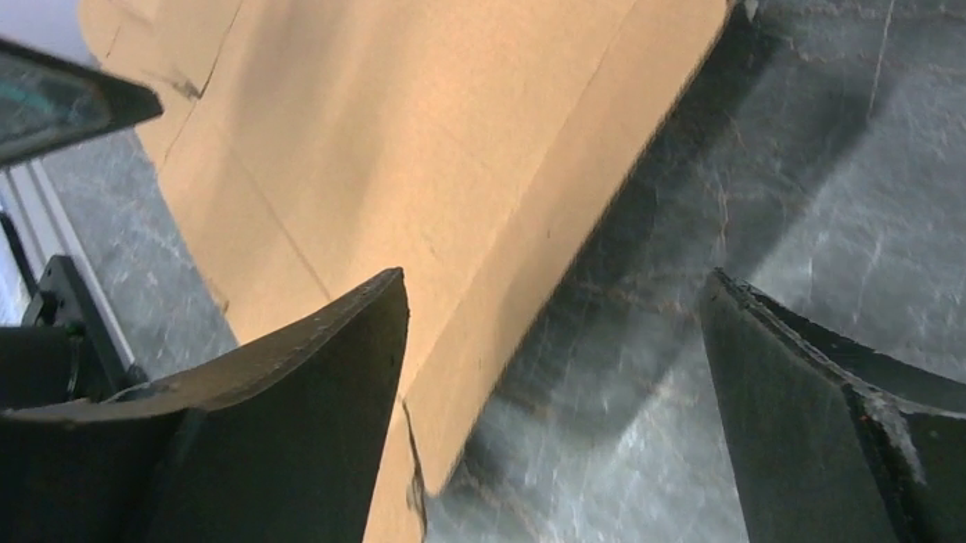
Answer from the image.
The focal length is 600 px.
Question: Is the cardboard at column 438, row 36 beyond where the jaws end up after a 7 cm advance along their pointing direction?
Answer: Yes.

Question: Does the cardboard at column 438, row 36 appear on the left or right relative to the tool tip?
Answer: Left.

